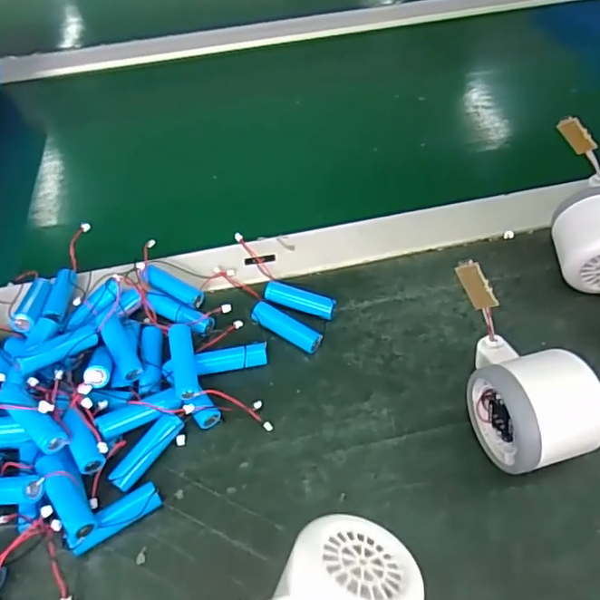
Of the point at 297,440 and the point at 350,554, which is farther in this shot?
the point at 297,440

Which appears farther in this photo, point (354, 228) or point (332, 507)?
point (354, 228)

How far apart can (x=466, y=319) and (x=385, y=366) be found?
0.07 metres

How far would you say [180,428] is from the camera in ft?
1.10

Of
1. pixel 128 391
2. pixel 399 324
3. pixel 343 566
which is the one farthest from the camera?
pixel 399 324

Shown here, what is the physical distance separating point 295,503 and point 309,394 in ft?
0.23

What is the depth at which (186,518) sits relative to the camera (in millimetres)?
311

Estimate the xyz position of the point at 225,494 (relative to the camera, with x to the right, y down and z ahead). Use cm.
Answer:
(-4.3, 11.1, 31.9)

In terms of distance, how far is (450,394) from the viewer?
353 millimetres

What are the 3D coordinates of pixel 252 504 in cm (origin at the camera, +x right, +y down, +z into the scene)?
(-2.7, 11.5, 31.5)

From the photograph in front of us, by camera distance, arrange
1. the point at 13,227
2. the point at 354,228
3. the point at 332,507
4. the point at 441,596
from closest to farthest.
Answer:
the point at 441,596 → the point at 332,507 → the point at 354,228 → the point at 13,227

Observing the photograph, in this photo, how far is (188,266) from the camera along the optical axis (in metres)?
0.41

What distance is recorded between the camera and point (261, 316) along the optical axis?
1.249ft

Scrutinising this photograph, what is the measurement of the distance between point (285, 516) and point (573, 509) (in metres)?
0.16

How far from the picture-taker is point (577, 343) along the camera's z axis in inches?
14.71

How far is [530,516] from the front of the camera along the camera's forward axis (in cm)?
30.5

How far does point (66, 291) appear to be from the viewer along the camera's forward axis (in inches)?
15.41

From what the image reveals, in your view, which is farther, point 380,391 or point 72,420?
point 380,391

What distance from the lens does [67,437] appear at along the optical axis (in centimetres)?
30.9

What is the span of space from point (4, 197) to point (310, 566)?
1.921 ft

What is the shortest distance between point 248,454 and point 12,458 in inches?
5.43

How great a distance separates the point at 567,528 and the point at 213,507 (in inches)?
7.60

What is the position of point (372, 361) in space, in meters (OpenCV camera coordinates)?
(0.048, 0.041, 0.371)
